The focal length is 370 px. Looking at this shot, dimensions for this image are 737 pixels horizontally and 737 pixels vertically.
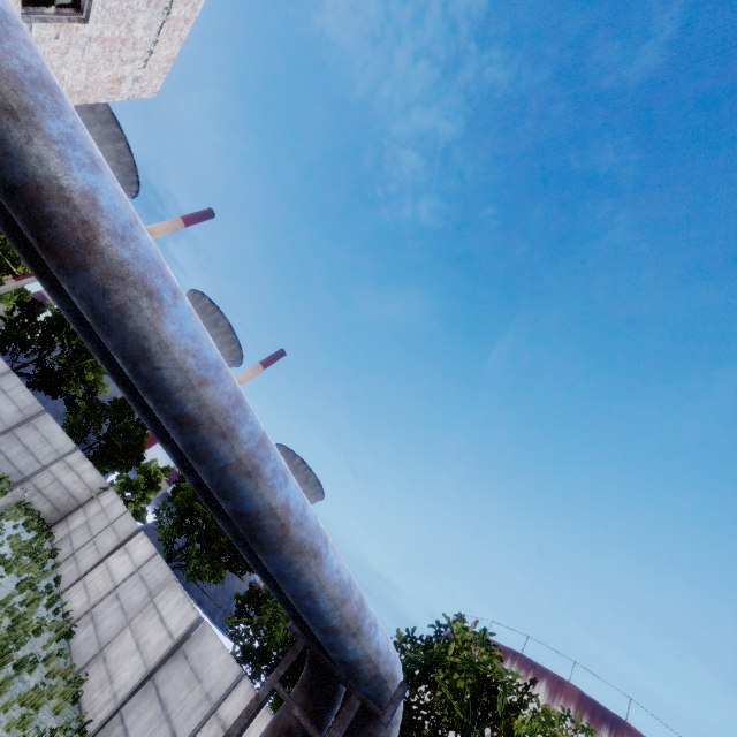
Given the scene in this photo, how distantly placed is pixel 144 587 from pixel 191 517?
15.8 ft

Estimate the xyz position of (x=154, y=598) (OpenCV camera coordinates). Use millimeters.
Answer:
(-7953, 8553, 13719)

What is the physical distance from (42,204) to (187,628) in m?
14.2

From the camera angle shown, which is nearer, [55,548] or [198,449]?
[198,449]

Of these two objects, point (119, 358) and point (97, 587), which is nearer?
point (119, 358)

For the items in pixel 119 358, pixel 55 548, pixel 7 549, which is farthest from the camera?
pixel 55 548

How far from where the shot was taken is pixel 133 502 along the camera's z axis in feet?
85.7

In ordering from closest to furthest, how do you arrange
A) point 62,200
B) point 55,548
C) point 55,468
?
point 62,200 → point 55,548 → point 55,468

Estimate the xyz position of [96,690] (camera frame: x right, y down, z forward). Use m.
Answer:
(-8.42, 9.96, 11.40)

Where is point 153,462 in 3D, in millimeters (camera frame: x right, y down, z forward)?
(-15964, 6976, 27391)

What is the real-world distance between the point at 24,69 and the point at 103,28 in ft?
37.3

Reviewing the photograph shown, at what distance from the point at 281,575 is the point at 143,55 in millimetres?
14817

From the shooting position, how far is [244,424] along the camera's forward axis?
2.71 m

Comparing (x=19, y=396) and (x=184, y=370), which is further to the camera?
(x=19, y=396)

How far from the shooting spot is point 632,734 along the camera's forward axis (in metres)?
50.3

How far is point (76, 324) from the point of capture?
111 inches

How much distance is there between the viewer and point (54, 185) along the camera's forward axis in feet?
6.41

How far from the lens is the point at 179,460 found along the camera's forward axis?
3.33 m

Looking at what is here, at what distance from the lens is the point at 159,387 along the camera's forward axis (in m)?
2.38

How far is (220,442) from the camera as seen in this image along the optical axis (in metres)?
2.59

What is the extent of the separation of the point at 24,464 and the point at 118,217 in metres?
28.2

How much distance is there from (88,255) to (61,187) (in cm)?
35

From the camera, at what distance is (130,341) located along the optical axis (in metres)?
2.26
